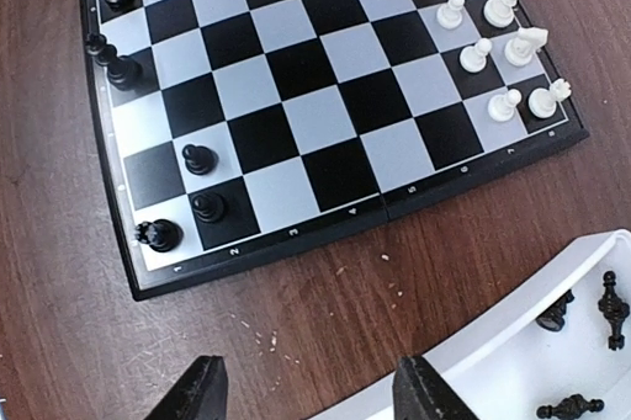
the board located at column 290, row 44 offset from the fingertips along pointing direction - 17.6 centimetres
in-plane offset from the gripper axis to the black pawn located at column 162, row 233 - 7.3 centimetres left / 2.9 centimetres down
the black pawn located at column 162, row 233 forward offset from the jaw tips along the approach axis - 10.5 centimetres
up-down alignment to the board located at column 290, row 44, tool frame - 5.1 centimetres up
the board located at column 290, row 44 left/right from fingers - 1.0 centimetres left
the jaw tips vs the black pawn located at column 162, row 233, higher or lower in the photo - lower
